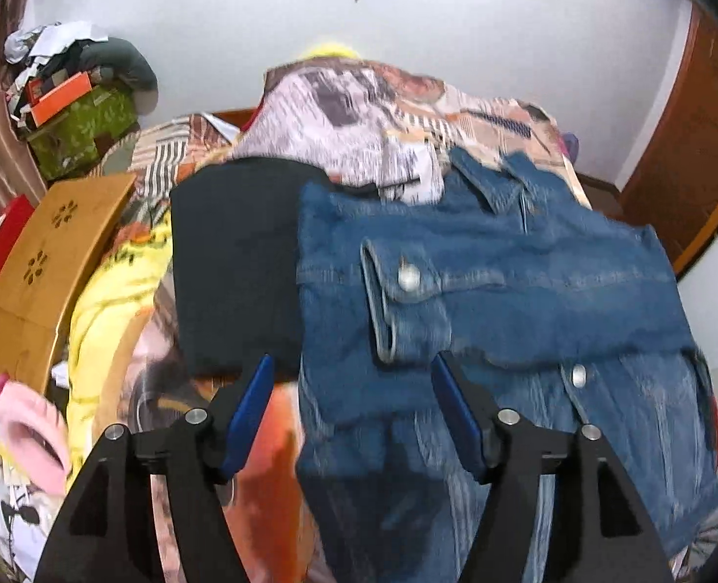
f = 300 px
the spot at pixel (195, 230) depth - 10 inches.
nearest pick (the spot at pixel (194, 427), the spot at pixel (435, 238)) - The spot at pixel (194, 427).
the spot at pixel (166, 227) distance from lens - 13 inches.
